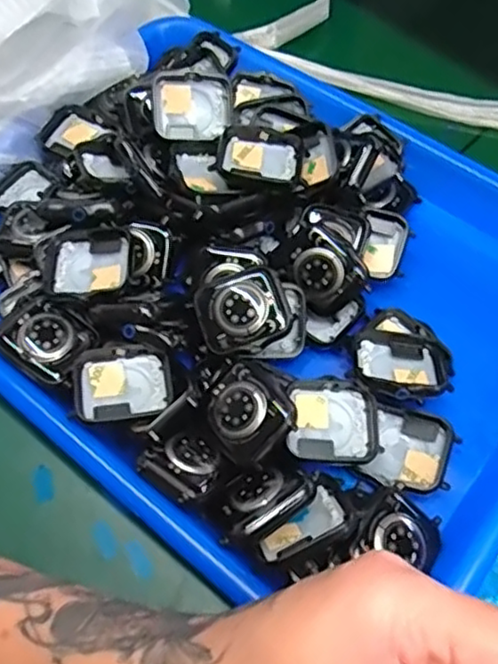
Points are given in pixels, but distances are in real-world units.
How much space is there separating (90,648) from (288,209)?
0.224 meters

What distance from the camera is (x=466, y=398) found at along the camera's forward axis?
324 millimetres

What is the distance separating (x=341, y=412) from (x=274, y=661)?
0.148 meters

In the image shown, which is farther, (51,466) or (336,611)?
(51,466)

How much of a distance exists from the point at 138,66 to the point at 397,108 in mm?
162

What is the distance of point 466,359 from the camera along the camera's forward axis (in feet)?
1.100

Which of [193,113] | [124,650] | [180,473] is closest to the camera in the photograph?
[124,650]

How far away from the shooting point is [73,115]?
37.9 cm

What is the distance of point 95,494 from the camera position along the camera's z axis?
1.008ft

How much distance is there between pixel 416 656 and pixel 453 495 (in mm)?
148

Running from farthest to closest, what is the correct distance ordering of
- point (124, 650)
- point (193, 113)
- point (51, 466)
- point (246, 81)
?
point (246, 81)
point (193, 113)
point (51, 466)
point (124, 650)

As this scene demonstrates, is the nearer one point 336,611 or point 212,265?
point 336,611

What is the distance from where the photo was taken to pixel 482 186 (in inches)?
13.72

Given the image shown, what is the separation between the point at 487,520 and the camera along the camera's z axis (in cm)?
27.0

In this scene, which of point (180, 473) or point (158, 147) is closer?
point (180, 473)

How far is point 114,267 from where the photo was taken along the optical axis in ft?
1.053

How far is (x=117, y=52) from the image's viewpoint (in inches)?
14.79

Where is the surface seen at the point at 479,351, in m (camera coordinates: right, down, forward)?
(0.119, 0.010, 0.337)

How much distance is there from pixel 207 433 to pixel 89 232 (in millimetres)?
118

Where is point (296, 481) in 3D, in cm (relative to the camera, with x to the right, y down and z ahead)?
(2.0, 6.2, 27.5)

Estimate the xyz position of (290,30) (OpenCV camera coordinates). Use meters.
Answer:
(0.028, -0.202, 0.432)

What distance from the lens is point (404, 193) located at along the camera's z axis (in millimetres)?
362

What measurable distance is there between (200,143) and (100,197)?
0.062 meters
